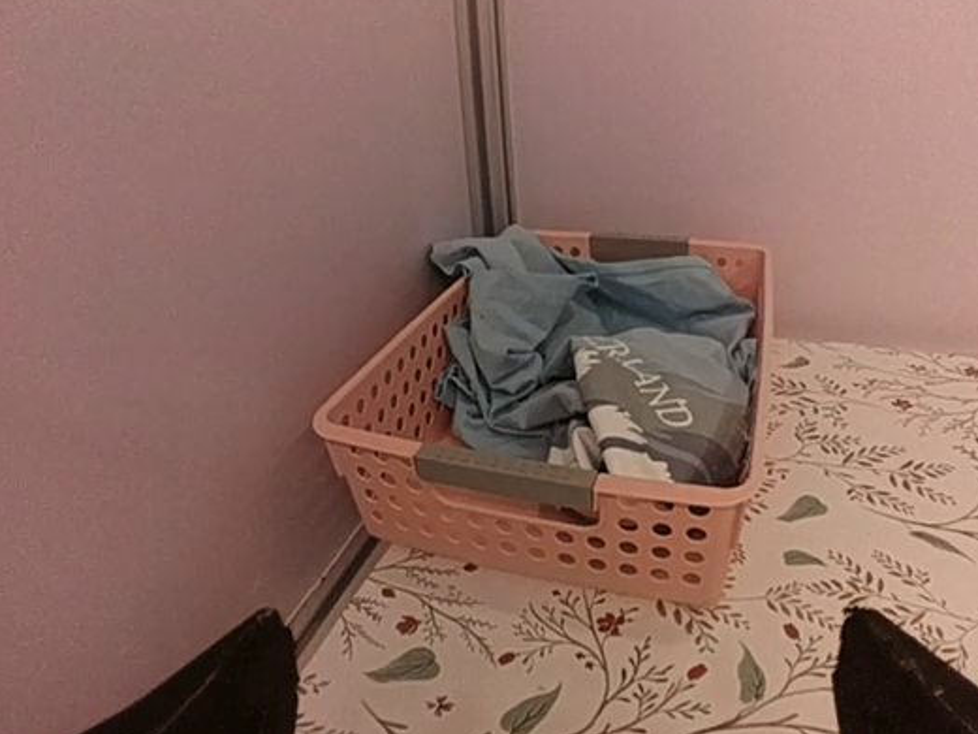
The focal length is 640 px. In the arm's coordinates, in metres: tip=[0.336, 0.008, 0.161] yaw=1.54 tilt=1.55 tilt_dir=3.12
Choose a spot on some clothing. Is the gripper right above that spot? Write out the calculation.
Clothing: pixel (508, 388)
Where the gripper would land: below the image
Error right in the image ≈ -0.041 m
Error up in the image ≈ 0.274 m
Image right, in the arm's axes = (cos(yaw), sin(yaw)) = (cos(1.54), sin(1.54)) = (0.031, 1.000)
Image up, in the arm's axes = (-sin(yaw), cos(yaw)) = (-1.000, 0.031)
Move = error right × image right + error up × image up = -0.041 × (0.031, 1.000) + 0.274 × (-1.000, 0.031) = (-0.275, -0.033) m
Target = tip + move = (0.336, 0.008) + (-0.275, -0.033) = (0.061, -0.025) m
Distance to move = √((-0.275)² + (-0.033)²) = 0.277 m
Lined up (within 0.02 m)? 0.277 ≥ 0.02, so no
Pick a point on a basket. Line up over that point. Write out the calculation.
Basket: pixel (597, 529)
Where the gripper would land: below the image
Error right in the image ≈ 0.009 m
Error up in the image ≈ 0.140 m
Image right, in the arm's axes = (cos(yaw), sin(yaw)) = (cos(1.54), sin(1.54)) = (0.031, 1.000)
Image up, in the arm's axes = (-sin(yaw), cos(yaw)) = (-1.000, 0.031)
Move = error right × image right + error up × image up = 0.009 × (0.031, 1.000) + 0.140 × (-1.000, 0.031) = (-0.140, 0.013) m
Target = tip + move = (0.336, 0.008) + (-0.140, 0.013) = (0.196, 0.021) m
Distance to move = √((-0.140)² + 0.013²) = 0.141 m
Lined up already (within 0.02 m)? 0.141 ≥ 0.02, so no
